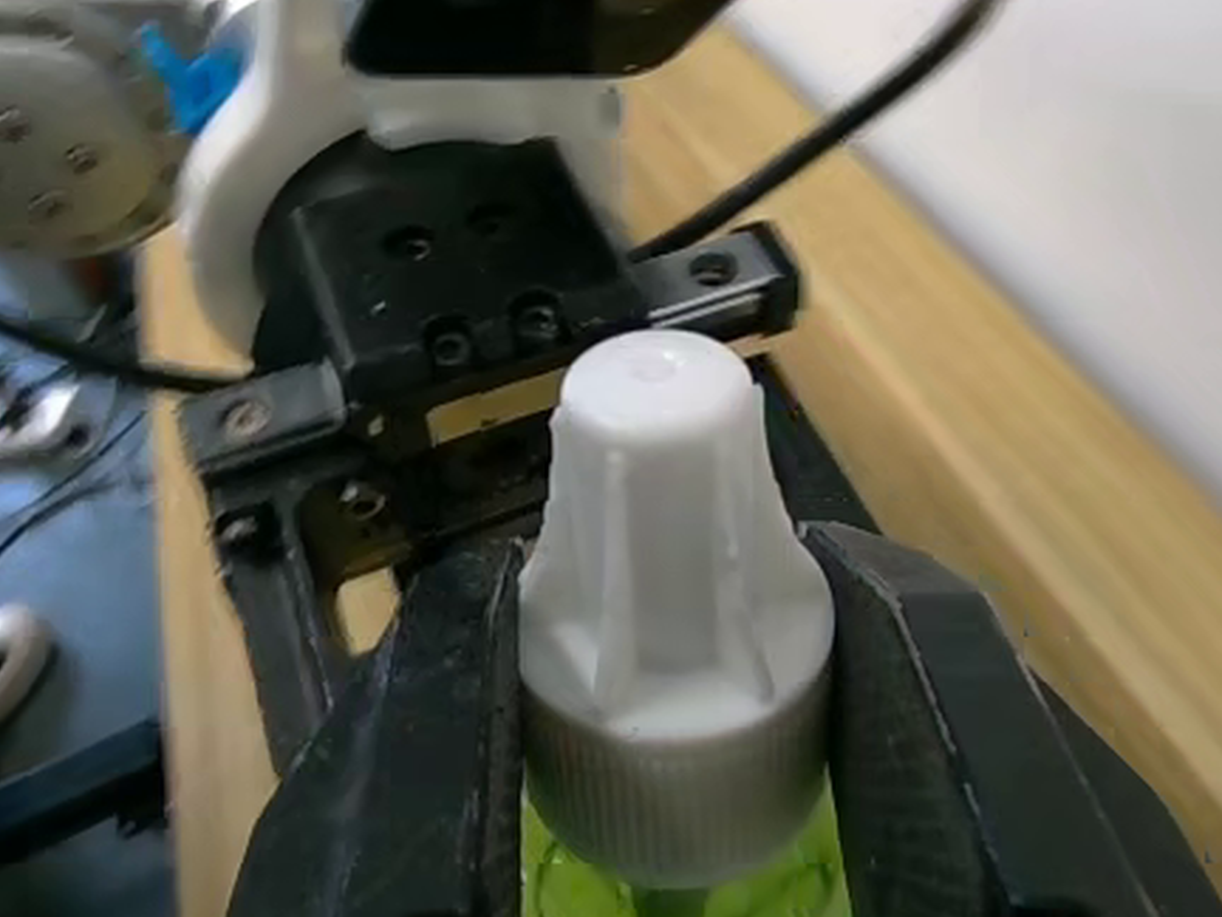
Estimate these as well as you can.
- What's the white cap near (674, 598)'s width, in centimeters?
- 2.4 cm
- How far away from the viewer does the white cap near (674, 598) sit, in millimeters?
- 80 mm
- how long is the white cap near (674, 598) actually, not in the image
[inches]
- 1.7 in
